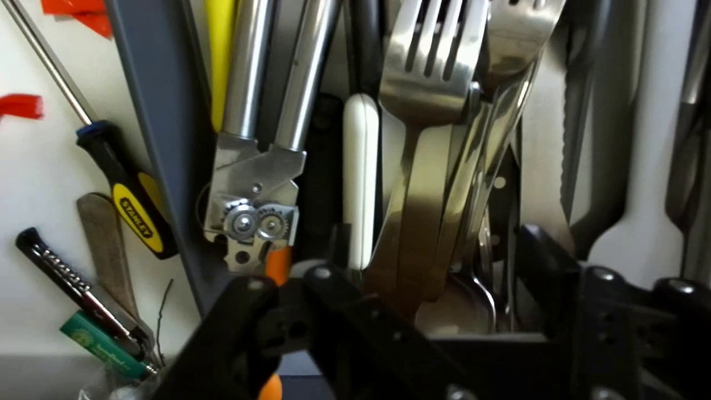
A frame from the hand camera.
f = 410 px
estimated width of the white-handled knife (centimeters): 2.0
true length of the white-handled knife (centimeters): 10.9
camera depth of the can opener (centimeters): 22.8
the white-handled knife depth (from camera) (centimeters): 23.2
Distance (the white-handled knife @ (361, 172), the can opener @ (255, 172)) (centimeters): 5.9
